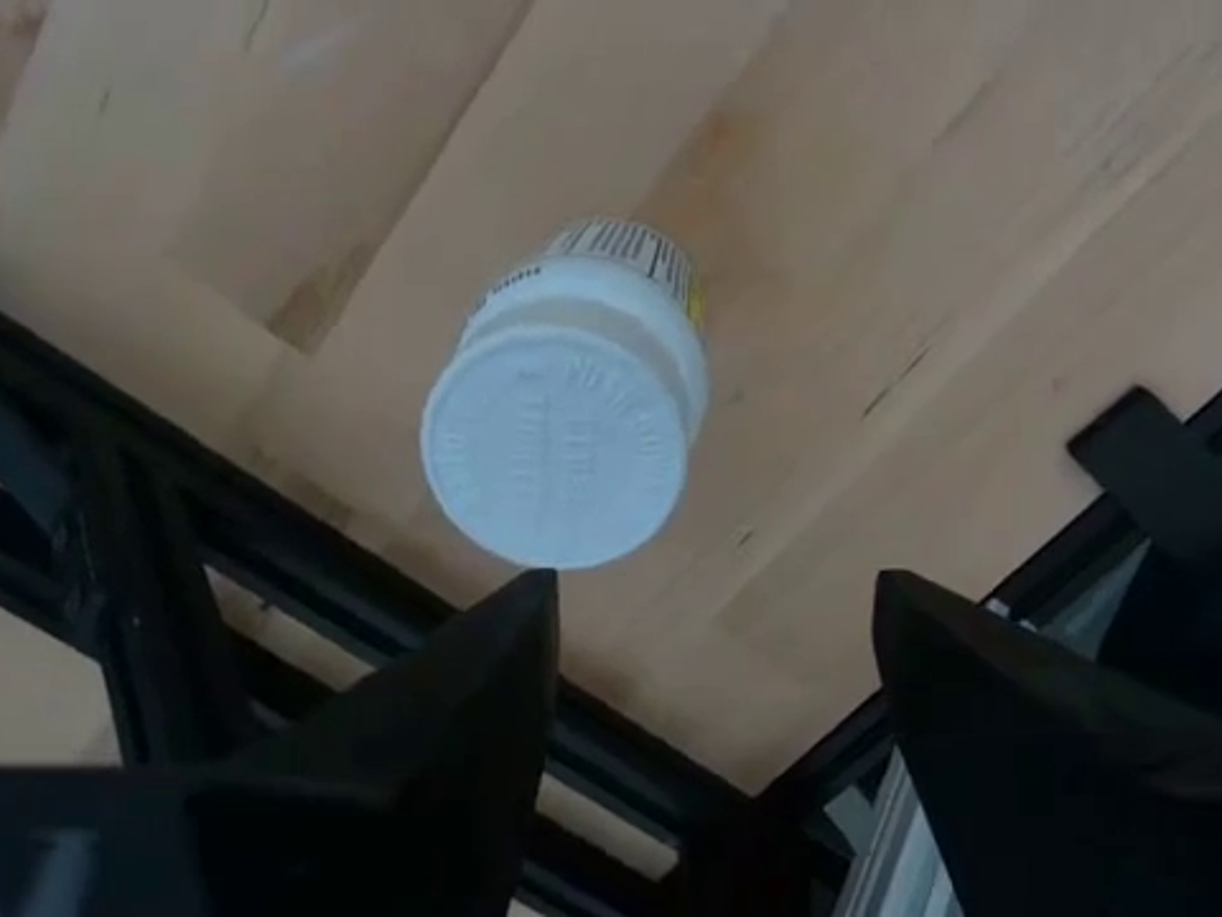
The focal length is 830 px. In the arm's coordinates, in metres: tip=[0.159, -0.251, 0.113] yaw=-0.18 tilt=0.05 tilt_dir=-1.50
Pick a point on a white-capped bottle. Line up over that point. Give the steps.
White-capped bottle: at (571, 424)
Where the gripper would land: (685, 355)
Offset right in the image ≈ -0.024 m
Offset up in the image ≈ 0.013 m (measured in the arm's xy plane; from this camera angle, the point appears below the landing spot)
Image right, in the arm's axes = (cos(yaw), sin(yaw)) = (cos(-0.18), sin(-0.18)) = (0.984, -0.179)
Image up, in the arm's axes = (-sin(yaw), cos(yaw)) = (0.179, 0.984)
Move = offset right · image right + offset up · image up = -0.024 · (0.984, -0.179) + 0.013 · (0.179, 0.984) = (-0.021, 0.017) m
Goal = tip + move = (0.159, -0.251) + (-0.021, 0.017) = (0.138, -0.234) m
Length of the move = √((-0.021)² + 0.017²) = 0.027 m
Lined up before moving (within 0.02 m)? 0.027 ≥ 0.02, so no
